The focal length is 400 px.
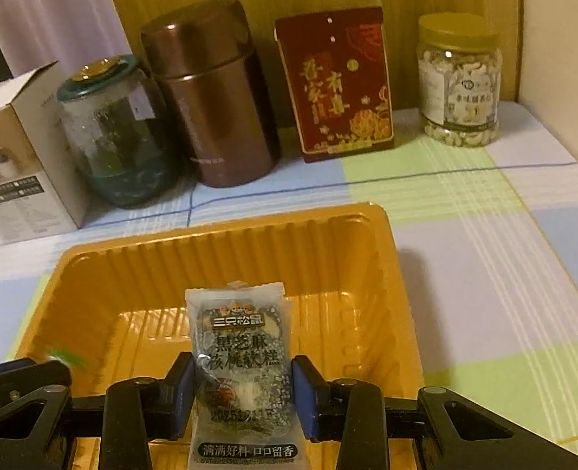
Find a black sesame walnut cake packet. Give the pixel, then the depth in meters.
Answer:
(242, 368), 0.131 meters

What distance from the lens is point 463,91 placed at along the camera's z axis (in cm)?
39.0

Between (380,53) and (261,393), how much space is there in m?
0.354

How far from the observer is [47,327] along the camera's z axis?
0.267m

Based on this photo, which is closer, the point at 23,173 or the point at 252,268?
the point at 252,268

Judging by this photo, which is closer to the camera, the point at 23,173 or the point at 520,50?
the point at 23,173

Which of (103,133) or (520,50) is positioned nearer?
(103,133)

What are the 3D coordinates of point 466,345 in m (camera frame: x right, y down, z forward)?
(0.129, 0.076, 0.264)

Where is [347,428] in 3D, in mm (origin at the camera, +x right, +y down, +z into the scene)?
(12, 38, 73)

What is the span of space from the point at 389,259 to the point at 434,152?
23.9cm

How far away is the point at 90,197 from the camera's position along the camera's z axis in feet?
1.543

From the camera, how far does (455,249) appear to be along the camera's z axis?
330 millimetres

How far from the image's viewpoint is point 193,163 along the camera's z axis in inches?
17.62

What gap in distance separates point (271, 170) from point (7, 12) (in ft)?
4.294

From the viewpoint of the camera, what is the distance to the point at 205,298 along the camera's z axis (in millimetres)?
146

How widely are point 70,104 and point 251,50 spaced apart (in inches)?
7.65

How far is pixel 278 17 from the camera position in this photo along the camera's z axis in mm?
421

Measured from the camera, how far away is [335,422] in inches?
3.52
